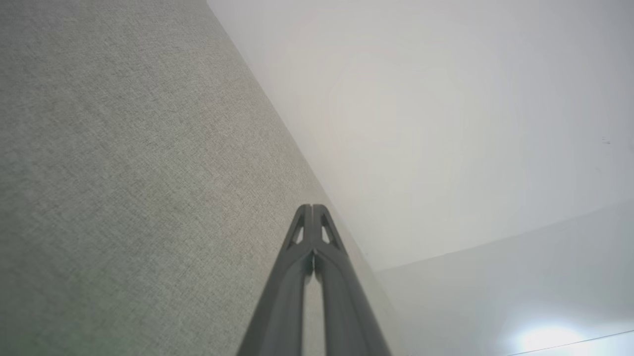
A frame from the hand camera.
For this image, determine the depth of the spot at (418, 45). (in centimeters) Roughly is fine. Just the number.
48

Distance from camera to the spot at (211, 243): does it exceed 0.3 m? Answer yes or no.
no

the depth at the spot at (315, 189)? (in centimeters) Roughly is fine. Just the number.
43

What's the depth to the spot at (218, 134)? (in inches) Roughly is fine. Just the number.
10

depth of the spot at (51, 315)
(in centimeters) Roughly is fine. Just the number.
11

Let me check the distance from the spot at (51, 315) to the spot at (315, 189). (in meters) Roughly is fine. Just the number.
0.35

